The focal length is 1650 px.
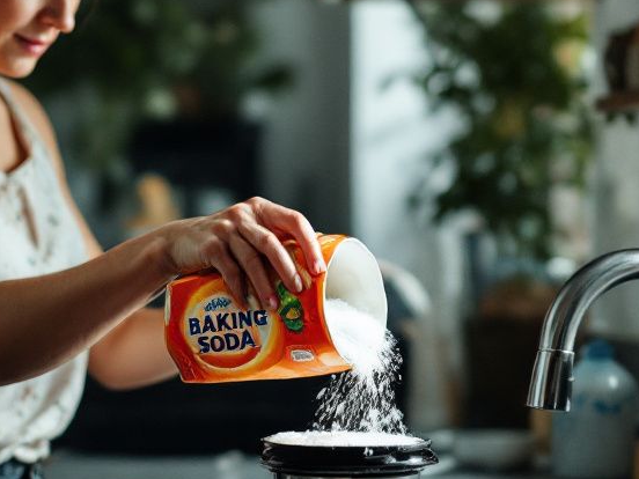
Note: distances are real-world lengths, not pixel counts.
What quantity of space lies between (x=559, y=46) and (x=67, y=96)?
3.78 ft

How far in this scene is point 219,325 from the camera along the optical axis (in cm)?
130

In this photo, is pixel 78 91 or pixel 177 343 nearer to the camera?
pixel 177 343

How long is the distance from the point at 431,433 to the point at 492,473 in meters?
0.36

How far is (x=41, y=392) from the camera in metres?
1.68

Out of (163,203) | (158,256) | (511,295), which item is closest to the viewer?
(158,256)

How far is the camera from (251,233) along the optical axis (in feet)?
4.16

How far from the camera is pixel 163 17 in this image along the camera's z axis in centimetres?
330

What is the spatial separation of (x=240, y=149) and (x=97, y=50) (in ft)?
1.16

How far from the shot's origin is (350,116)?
3.19 m

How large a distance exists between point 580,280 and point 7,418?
60cm

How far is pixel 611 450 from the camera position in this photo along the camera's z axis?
1994 mm

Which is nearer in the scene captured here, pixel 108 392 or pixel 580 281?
pixel 580 281

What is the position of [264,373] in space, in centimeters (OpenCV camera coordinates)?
(-4, 10, 129)

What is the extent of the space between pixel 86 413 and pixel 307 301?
137cm

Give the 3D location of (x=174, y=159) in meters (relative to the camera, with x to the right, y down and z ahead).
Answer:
(-0.29, -0.16, 3.32)

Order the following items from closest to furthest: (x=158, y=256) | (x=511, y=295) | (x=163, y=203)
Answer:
(x=158, y=256), (x=511, y=295), (x=163, y=203)

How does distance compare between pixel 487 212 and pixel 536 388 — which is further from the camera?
pixel 487 212

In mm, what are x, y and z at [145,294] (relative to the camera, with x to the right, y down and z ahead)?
(-142, 45, 1341)

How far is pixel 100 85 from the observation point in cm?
328

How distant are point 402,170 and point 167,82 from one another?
0.54 m

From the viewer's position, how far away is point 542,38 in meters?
2.50

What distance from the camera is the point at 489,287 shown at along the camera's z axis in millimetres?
2458
